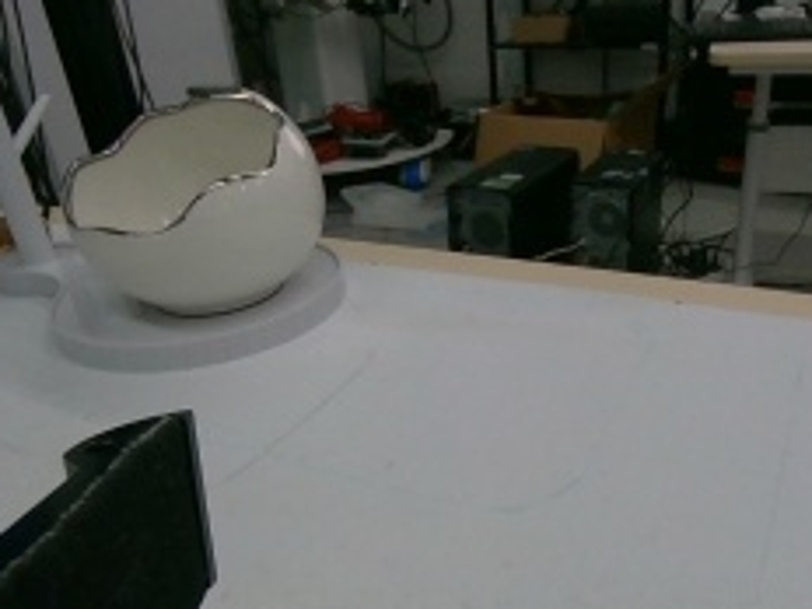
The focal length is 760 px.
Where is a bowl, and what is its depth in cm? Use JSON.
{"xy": [194, 208], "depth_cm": 36.1}
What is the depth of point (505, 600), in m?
0.24
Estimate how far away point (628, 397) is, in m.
0.34
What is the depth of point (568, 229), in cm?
186.8
